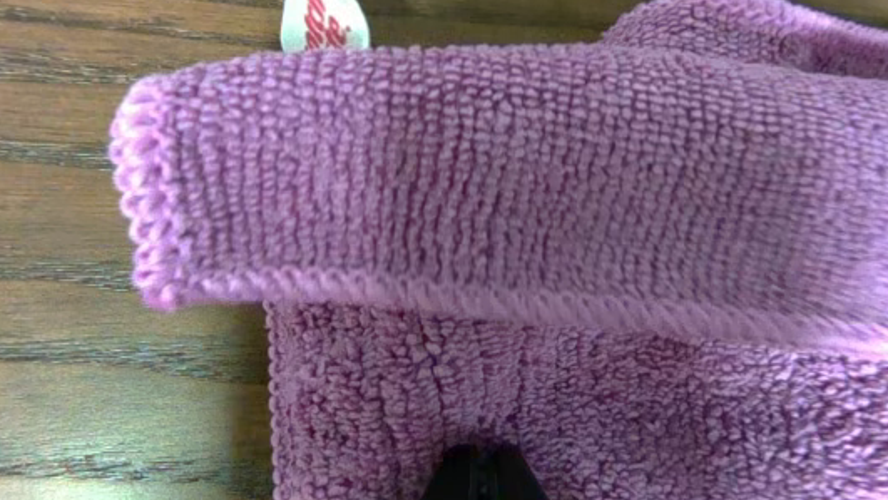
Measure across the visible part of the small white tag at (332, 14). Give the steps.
Actual span ≈ 1.2 cm
Edges: (283, 14), (363, 14)
Span in pixels = 363 − 283 = 80 px
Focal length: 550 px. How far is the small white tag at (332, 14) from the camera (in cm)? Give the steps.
Depth = focal length × actual span / span in pixels = 550 × 1.2 / 80 = 8.2 cm
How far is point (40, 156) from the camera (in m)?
0.078
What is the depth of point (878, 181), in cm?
8.2
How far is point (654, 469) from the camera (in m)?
0.095
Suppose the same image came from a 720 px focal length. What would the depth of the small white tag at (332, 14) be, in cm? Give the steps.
Depth = focal length × actual span / span in pixels = 720 × 1.2 / 80 = 10.8 cm
